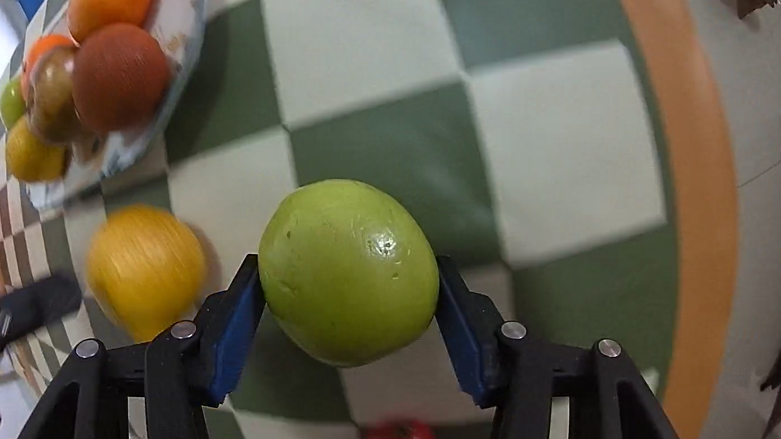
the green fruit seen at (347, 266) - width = 50 mm
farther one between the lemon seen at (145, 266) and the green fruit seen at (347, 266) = The lemon
